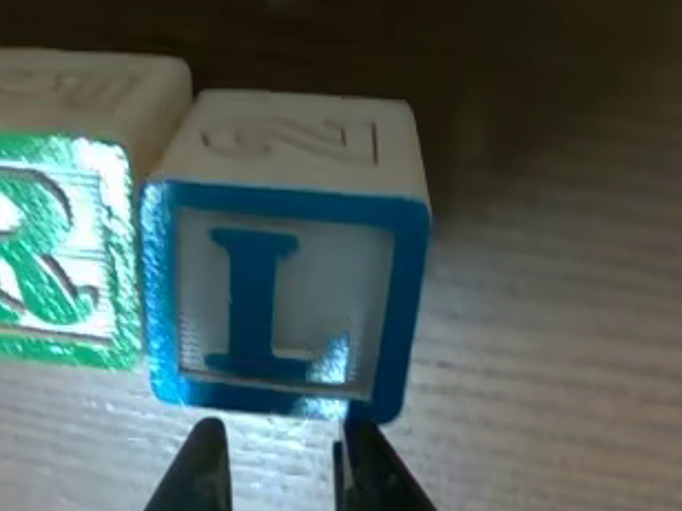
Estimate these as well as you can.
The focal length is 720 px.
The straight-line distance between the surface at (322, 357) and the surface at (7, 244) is 36 mm.
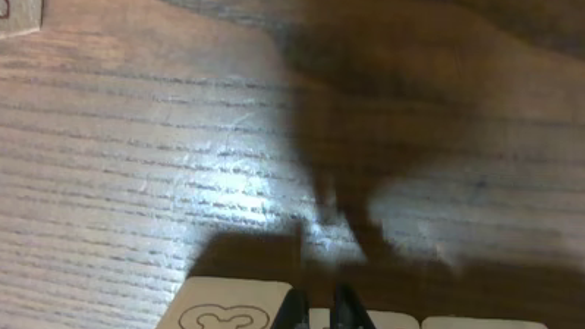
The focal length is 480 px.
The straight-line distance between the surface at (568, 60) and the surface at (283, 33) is 58 mm.
